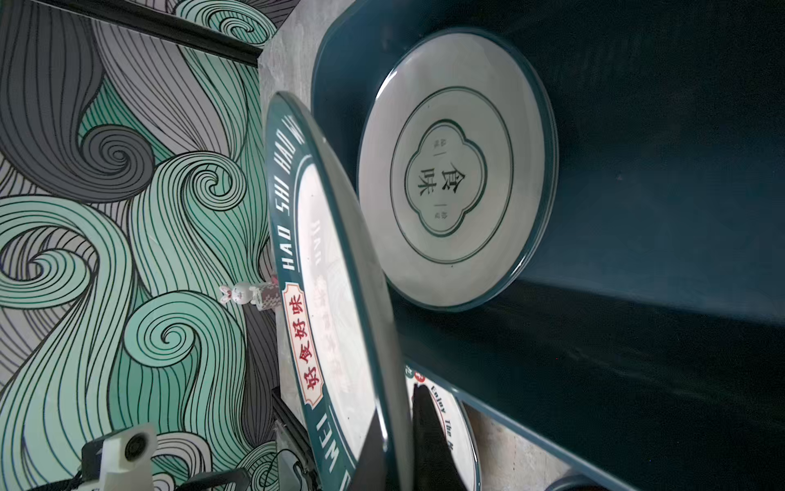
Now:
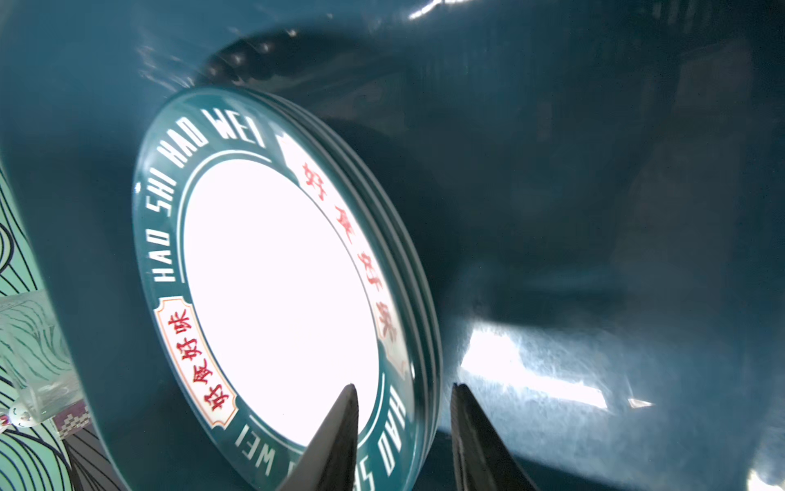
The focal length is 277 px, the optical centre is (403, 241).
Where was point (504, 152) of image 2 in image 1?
[654, 53]
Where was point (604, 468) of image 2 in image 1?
[719, 298]
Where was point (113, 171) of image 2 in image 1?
[352, 109]
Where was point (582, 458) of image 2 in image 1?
[697, 292]
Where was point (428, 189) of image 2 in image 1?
[585, 92]
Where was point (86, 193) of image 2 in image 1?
[339, 120]
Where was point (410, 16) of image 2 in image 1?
out of view
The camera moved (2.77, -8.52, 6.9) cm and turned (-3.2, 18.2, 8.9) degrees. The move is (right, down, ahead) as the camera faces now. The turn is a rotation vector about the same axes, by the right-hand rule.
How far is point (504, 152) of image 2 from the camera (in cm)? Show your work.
In image 1: (654, 53)
Lens distortion: small, but non-square pixels can throw off triangulation
Depth ≈ 9.8 cm
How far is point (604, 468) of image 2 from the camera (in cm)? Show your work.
In image 1: (719, 298)
Lens distortion: small, but non-square pixels can throw off triangulation
Depth ≈ 10.6 cm
